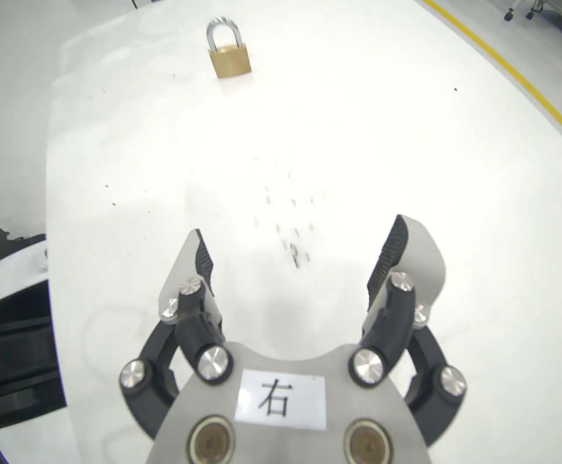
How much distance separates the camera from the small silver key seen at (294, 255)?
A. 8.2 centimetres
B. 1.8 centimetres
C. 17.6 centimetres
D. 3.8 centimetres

C.

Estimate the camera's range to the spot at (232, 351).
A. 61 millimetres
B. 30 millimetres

A.

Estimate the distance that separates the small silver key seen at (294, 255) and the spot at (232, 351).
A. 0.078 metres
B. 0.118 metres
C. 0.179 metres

B.

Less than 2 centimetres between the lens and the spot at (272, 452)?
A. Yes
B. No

B.

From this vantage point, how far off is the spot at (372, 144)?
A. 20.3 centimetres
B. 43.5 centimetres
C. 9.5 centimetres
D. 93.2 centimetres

A.

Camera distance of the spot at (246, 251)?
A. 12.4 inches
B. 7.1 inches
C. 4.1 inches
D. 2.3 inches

B.

